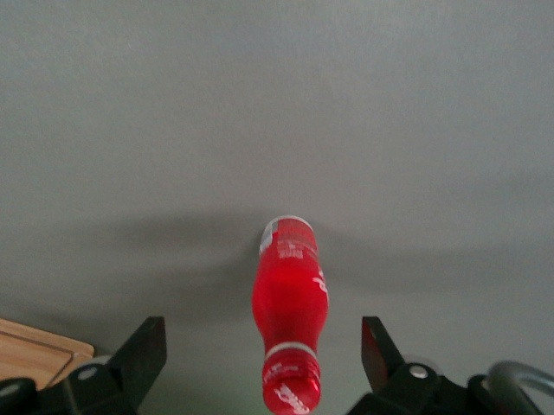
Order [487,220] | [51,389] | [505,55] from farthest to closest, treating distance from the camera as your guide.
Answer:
[487,220] > [505,55] > [51,389]

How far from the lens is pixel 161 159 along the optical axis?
27.8 centimetres

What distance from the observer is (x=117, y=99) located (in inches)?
10.36

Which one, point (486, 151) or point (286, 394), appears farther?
point (486, 151)

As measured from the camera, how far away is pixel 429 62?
0.823ft

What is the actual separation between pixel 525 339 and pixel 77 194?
1.517 ft

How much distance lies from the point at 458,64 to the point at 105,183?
30.2 cm

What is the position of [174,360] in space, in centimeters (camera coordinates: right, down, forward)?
(-11.4, 16.4, 35.6)

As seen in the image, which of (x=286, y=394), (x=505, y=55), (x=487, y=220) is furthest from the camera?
(x=487, y=220)

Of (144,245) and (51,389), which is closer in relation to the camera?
(51,389)

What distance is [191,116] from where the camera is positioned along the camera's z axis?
266 mm

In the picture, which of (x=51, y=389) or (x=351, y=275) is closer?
(x=51, y=389)

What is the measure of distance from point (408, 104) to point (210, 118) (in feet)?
0.515

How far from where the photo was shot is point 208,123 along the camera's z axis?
0.879 feet

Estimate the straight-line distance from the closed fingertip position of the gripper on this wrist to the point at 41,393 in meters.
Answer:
0.083

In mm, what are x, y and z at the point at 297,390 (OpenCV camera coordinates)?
(6, 72, 130)

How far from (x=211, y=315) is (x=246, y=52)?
0.799 feet

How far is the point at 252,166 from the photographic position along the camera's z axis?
28.0cm

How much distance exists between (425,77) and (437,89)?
0.046ft

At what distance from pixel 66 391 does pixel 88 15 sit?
0.260 metres

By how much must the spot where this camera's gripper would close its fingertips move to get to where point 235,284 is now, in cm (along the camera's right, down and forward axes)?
(-3.4, 2.1, 16.5)

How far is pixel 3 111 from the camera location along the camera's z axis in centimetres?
26.7

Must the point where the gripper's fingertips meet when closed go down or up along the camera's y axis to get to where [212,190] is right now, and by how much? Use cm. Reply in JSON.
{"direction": "up", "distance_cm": 6.8}

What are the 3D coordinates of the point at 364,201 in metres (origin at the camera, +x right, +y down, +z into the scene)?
(0.073, -0.005, 0.289)

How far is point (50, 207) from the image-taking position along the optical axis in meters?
0.295

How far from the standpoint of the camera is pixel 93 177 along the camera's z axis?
0.285 metres

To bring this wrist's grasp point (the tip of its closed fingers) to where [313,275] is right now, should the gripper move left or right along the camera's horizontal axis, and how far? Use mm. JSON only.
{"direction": "right", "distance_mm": 28}
